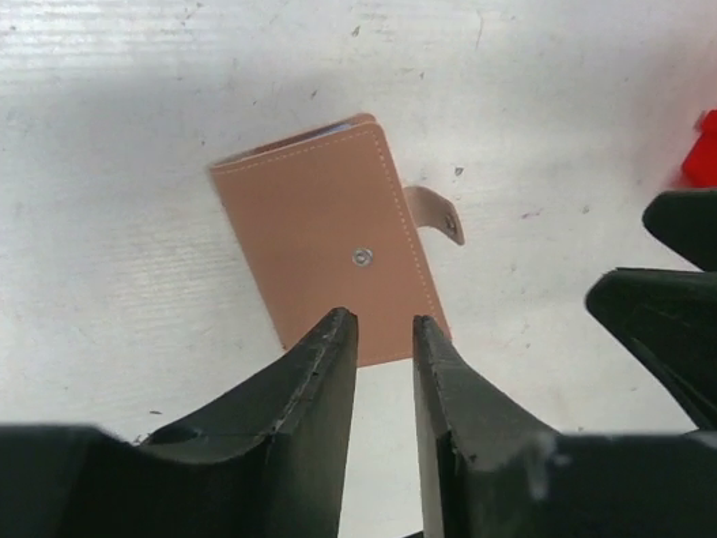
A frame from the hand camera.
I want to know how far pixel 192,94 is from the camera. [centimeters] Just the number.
24.4
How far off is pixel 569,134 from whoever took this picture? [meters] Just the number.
0.321
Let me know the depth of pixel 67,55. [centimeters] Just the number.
22.4
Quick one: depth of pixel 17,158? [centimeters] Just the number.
22.8
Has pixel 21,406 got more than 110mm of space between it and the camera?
yes
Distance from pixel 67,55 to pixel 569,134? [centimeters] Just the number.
24.6
